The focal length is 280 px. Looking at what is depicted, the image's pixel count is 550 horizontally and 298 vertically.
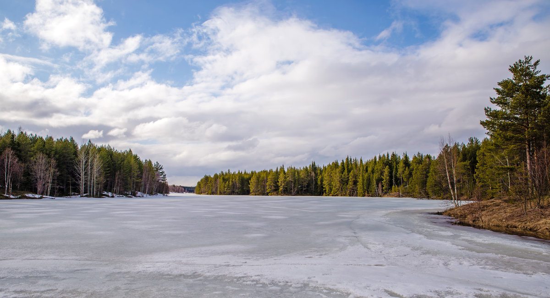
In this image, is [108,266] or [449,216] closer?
[108,266]

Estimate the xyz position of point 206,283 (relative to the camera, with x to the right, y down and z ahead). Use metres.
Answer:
(-1.25, 2.46, 5.09)

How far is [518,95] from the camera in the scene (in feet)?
74.6

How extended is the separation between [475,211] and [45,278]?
2434cm

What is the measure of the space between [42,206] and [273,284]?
30.1m

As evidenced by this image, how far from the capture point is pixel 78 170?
5925 centimetres

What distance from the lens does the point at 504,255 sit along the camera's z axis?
790 centimetres

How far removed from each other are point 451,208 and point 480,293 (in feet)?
71.5

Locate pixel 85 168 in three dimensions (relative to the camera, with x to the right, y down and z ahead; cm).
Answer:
(-4400, 462, 6412)

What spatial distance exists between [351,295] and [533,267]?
5417 mm

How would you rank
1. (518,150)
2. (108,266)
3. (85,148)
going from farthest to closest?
(85,148)
(518,150)
(108,266)

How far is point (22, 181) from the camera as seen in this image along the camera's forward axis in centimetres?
5166

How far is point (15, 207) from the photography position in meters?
24.0

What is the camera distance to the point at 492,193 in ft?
122

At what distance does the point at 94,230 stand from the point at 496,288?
1285cm

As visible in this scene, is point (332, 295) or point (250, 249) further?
point (250, 249)

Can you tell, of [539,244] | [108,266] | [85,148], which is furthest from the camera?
[85,148]

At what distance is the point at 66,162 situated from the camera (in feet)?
204

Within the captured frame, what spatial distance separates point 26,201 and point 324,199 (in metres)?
51.4

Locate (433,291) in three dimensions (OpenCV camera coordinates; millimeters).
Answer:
(2779, 2498, 4859)

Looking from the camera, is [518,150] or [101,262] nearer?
[101,262]

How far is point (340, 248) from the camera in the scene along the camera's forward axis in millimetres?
8445

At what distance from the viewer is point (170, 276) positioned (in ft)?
17.8
